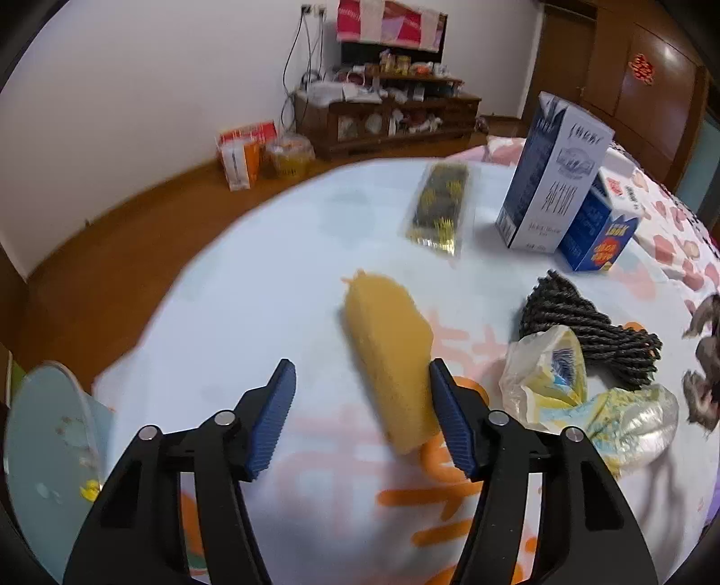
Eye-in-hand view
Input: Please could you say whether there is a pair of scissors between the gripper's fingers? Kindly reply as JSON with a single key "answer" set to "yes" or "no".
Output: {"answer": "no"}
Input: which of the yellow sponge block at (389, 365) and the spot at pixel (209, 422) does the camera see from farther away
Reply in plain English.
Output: The yellow sponge block at (389, 365) is further away.
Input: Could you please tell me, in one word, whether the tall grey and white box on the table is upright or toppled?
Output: Upright
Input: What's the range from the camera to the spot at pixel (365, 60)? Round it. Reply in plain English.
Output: Depth: 1.37 m.
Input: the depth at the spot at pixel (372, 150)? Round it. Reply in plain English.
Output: Close to 1.64 m.
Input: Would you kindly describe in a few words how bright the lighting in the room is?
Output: Fairly bright indoor light
